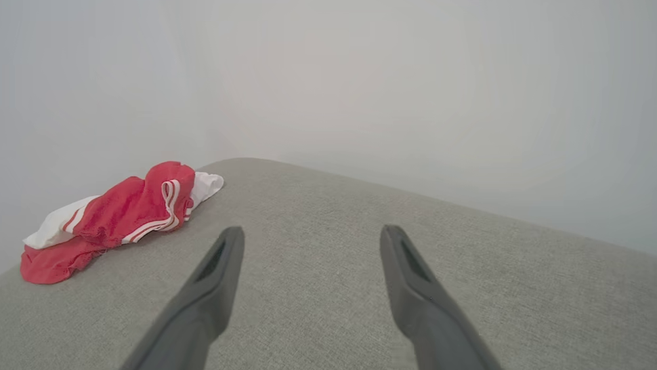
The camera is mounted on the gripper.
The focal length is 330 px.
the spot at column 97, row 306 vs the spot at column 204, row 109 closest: spot at column 97, row 306
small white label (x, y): not in view
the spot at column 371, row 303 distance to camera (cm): 28.4
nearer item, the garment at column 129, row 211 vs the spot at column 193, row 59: garment at column 129, row 211
